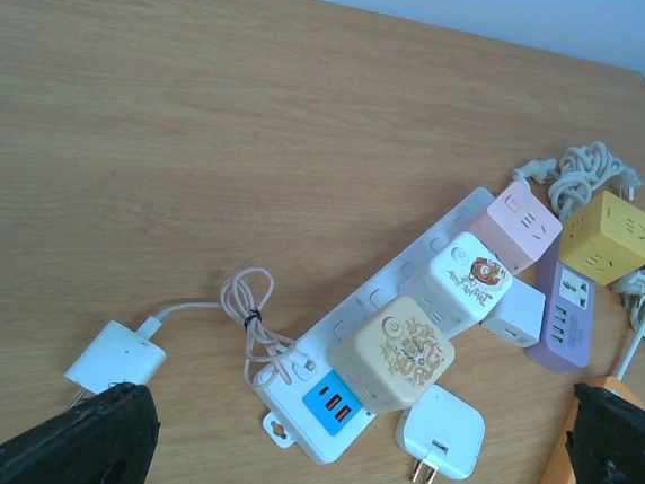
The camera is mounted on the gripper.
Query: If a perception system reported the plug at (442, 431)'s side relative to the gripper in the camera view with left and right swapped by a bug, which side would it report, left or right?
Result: left
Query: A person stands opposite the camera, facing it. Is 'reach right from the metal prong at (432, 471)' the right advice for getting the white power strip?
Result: yes
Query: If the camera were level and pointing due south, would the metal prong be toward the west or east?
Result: west
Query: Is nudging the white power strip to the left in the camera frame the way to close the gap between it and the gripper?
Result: no
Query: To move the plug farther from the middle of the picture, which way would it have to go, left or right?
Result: right
